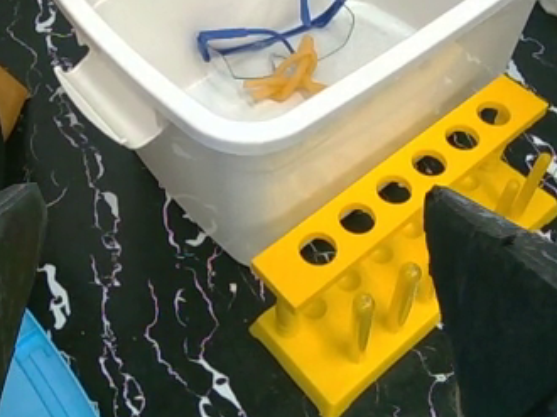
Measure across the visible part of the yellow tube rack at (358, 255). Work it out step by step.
Physical span: about 24.3 cm
Edges: (275, 356), (546, 107)
Span in the image = sqrt((546 - 275)^2 + (356 - 107)^2) = 368 px
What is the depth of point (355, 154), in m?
0.42
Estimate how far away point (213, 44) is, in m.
0.58
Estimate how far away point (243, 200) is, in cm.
39.7
